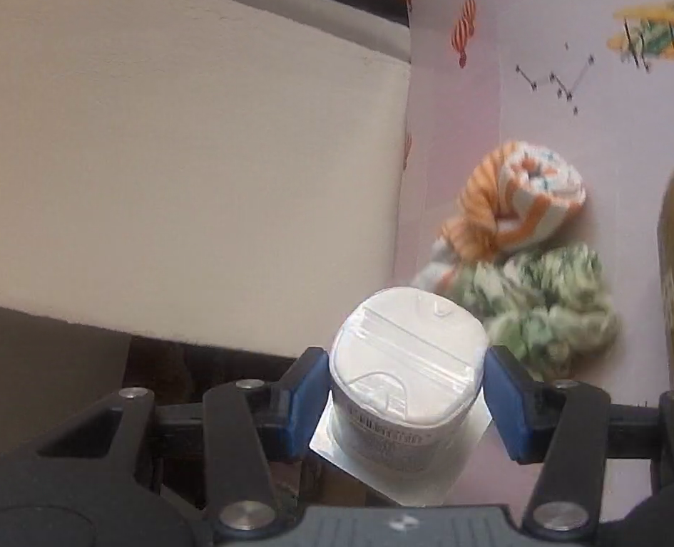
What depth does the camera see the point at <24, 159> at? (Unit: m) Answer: In this image, the depth of the point at <24, 159> is roughly 0.355 m.
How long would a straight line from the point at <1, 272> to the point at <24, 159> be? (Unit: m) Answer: The vector from the point at <1, 272> to the point at <24, 159> has a length of 0.088 m.
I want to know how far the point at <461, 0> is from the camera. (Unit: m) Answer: The point at <461, 0> has a depth from the camera of 0.436 m.
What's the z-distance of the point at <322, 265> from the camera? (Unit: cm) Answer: Measured from the camera, the point at <322, 265> is 45.5 cm away.
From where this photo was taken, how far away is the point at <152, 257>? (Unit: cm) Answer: The point at <152, 257> lies at roughly 39.8 cm from the camera.
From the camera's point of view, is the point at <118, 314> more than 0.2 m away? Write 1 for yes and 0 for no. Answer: 1
